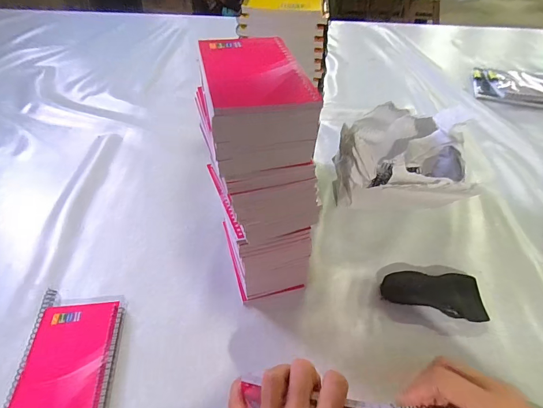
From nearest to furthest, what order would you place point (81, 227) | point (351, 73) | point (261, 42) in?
point (261, 42) → point (81, 227) → point (351, 73)

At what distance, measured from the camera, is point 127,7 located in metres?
1.881

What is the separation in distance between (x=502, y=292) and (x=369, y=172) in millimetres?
224

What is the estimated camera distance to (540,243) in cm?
49.4

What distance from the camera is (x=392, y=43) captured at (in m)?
0.982

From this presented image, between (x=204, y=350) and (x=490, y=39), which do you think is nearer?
(x=204, y=350)

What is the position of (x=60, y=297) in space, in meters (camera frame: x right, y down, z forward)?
(-0.257, 0.114, 0.413)

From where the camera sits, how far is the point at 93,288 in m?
0.428

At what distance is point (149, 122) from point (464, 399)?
65.2 cm

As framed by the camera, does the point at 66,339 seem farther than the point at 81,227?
No

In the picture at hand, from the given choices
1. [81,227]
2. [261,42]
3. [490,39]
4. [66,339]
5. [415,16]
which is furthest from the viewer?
[415,16]

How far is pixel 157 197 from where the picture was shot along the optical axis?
549mm

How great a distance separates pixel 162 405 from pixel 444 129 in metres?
0.491

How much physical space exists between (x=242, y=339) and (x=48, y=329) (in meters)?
0.215

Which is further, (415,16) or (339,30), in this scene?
(415,16)

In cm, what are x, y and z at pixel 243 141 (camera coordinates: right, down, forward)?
(-2.2, -4.8, 26.3)

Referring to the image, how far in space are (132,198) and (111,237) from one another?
8.2 cm

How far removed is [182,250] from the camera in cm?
48.0

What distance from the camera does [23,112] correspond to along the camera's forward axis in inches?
27.11

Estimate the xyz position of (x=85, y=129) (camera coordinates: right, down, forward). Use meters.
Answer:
(-0.361, -0.145, 0.659)

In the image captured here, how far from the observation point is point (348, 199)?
0.505 meters

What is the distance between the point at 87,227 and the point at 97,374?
225mm

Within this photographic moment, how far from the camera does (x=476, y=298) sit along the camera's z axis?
41.7cm
